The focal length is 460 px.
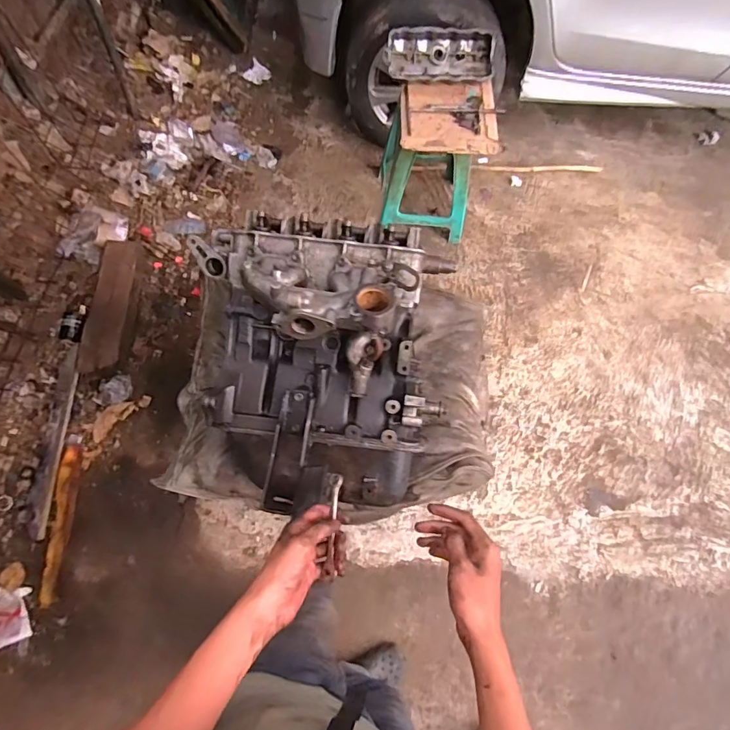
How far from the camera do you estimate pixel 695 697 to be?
117.9 cm

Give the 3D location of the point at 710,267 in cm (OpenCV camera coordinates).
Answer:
(129.8, -36.4, 170.1)

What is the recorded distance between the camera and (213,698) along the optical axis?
38.6 cm

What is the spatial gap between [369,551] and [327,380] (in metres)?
0.770

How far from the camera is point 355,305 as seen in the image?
0.645 meters

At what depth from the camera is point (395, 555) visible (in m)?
1.309

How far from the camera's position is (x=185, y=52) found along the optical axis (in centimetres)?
183.1

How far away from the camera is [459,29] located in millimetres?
1376

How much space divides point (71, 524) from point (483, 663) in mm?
1286

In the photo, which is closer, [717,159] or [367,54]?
[367,54]

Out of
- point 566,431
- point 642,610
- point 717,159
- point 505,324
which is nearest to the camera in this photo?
point 642,610

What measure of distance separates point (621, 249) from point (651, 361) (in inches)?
17.83

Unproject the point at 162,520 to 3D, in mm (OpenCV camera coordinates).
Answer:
(-595, 460, 1338)

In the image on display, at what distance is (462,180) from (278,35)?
1.162 m

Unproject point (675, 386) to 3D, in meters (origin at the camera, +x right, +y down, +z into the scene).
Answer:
(1.060, 0.074, 1.534)

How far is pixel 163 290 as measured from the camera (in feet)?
5.108

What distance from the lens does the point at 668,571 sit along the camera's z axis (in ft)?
4.274

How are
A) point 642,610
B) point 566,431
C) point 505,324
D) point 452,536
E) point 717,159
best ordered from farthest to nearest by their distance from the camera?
point 717,159, point 505,324, point 566,431, point 642,610, point 452,536

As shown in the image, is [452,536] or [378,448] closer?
[452,536]

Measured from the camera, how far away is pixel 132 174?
161.0 centimetres

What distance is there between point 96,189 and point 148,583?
1245mm

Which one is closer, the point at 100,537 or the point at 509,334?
the point at 100,537

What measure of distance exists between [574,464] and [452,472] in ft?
2.539
